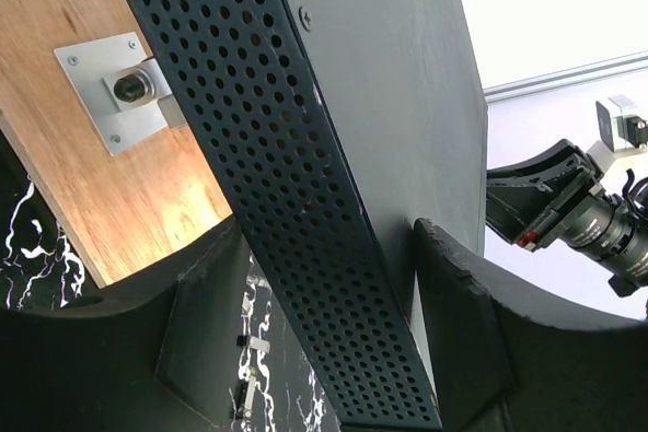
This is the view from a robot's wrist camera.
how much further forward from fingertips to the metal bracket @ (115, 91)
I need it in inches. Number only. 9.0
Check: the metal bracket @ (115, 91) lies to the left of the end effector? yes
